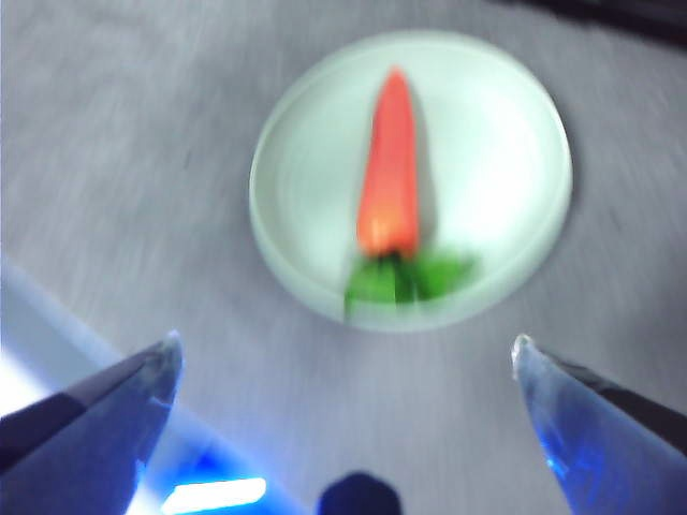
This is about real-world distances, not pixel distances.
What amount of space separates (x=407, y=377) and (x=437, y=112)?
0.18 metres

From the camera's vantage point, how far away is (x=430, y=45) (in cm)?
32.3

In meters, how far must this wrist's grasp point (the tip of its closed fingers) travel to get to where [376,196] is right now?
0.17

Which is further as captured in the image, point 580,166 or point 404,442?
point 580,166

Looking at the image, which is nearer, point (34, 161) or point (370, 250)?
point (370, 250)

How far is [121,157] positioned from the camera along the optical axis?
388mm

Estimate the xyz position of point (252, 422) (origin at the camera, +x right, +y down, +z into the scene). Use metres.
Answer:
(-0.063, 0.105, 0.306)

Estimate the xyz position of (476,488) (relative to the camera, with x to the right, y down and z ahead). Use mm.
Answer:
(68, 128, 268)

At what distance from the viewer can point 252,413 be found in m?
0.31

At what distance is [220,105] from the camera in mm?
381

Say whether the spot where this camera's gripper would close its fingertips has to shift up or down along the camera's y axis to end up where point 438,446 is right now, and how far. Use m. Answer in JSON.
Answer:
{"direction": "down", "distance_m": 0.084}

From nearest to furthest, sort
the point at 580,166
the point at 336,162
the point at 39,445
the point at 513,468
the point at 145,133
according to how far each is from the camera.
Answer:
the point at 39,445 → the point at 513,468 → the point at 580,166 → the point at 336,162 → the point at 145,133

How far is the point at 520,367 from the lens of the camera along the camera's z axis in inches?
4.63

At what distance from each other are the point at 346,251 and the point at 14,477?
264 millimetres

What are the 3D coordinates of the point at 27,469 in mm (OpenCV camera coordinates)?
(-45, 30, 67)

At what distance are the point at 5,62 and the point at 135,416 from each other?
504mm

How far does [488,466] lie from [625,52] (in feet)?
0.91

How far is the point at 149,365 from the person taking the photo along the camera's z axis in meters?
0.10

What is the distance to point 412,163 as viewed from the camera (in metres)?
0.30

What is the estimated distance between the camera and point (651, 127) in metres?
0.30

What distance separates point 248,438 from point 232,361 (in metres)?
0.05

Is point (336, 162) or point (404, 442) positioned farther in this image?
point (336, 162)

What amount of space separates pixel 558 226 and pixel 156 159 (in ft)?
0.98

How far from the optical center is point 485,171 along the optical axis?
0.32 m

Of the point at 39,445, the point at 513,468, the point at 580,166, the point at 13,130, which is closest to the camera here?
the point at 39,445

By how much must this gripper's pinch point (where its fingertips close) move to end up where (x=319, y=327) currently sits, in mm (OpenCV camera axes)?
(-21, 21, 179)

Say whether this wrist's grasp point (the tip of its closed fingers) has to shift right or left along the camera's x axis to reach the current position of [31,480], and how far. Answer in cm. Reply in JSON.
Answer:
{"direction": "left", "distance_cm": 4.5}
